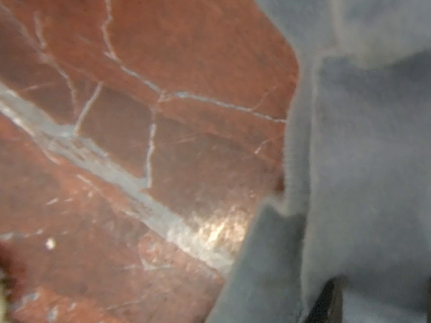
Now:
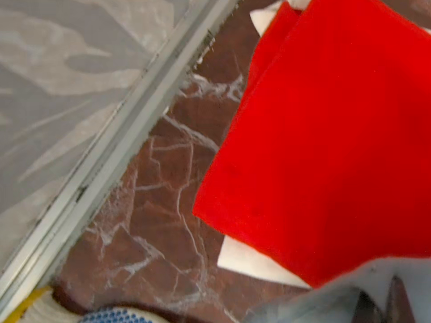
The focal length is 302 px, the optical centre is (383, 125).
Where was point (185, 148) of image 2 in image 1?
out of view
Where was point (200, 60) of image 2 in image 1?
out of view
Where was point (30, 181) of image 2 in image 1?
out of view
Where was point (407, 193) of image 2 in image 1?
out of view
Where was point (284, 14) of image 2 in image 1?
out of view
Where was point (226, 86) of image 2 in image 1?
out of view
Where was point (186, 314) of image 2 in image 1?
out of view
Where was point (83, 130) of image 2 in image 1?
out of view
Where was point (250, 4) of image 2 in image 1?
out of view
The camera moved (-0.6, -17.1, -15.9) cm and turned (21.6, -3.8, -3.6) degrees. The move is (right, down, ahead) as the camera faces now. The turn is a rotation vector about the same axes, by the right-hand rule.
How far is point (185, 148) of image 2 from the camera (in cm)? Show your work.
In image 1: out of view, so can't triangulate
Depth by eye ~ 26.5 cm
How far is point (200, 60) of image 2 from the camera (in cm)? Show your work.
In image 1: out of view, so can't triangulate
Depth by eye ~ 27.9 cm
